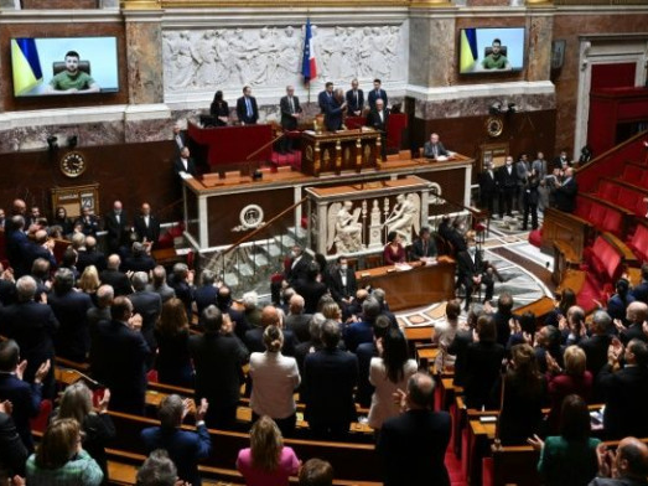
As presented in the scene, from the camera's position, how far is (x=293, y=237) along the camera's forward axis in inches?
533

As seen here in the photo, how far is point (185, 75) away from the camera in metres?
14.6

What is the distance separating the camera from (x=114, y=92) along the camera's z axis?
1381 cm

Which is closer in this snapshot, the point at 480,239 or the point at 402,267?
the point at 402,267

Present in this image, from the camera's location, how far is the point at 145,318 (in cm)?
710

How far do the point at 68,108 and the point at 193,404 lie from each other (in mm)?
9244

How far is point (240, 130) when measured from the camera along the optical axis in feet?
45.7

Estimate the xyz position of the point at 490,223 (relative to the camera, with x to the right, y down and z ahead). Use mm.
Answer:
(3170, -367, 16174)

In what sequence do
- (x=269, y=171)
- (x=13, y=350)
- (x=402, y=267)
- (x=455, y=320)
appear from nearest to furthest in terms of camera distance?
(x=13, y=350), (x=455, y=320), (x=402, y=267), (x=269, y=171)

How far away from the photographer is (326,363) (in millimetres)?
5500

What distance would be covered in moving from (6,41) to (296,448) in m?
9.77

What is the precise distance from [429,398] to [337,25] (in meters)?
12.4

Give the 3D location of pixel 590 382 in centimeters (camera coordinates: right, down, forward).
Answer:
(173, 91, 550)

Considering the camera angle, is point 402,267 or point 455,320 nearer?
point 455,320

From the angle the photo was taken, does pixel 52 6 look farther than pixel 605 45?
No

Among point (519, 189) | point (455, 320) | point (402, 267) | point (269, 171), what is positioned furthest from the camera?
point (519, 189)

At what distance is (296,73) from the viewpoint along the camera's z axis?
1575 centimetres

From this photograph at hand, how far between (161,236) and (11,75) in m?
3.33

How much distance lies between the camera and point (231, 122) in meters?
14.8

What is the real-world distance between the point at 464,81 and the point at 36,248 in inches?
404

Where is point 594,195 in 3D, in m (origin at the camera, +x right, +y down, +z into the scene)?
(4.91, -0.87, 15.38)

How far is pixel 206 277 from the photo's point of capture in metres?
7.97

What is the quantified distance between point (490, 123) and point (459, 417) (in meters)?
11.7
